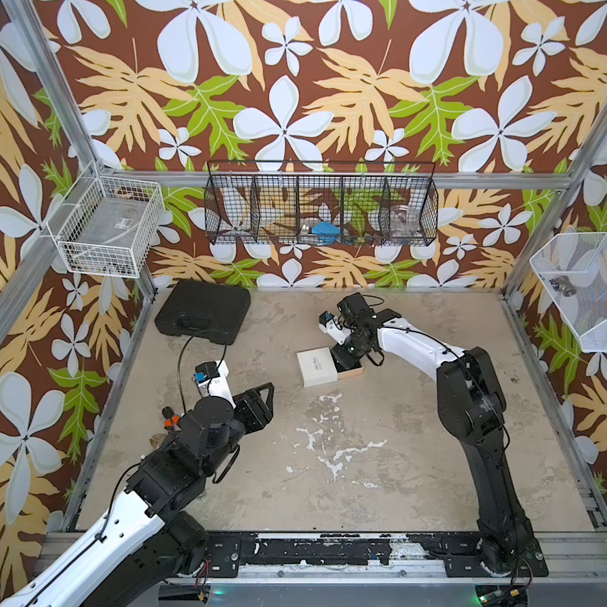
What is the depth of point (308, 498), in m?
0.833
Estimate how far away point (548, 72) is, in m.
0.783
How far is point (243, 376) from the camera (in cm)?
102.5
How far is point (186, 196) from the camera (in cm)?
100.5
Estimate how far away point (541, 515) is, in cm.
81.0
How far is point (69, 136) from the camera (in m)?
0.851
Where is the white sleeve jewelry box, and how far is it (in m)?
(317, 365), 1.007 m
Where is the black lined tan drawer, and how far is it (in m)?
(356, 368), 1.008 m
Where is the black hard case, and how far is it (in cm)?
(203, 309), 112.5 cm
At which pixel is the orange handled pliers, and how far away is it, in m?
(169, 419), 0.933 m
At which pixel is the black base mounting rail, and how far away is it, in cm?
(460, 555), 75.7 cm
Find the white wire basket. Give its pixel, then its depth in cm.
(107, 224), 86.8 cm
